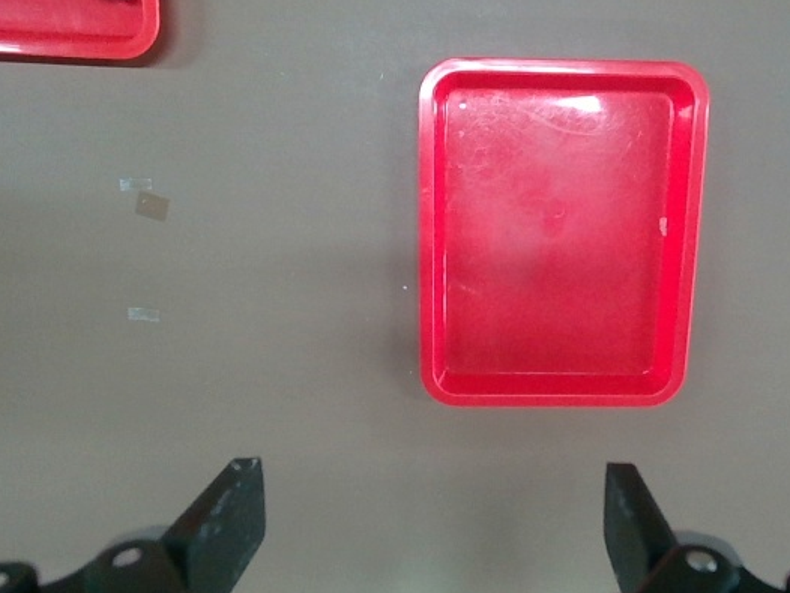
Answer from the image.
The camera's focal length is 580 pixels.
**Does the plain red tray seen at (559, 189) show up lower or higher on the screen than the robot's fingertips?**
higher

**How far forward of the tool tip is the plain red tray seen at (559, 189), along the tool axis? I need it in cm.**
41.4

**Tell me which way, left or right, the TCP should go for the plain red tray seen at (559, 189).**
right

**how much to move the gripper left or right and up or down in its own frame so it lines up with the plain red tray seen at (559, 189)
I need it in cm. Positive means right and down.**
(9.4, -8.4)

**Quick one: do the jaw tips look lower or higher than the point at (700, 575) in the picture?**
higher

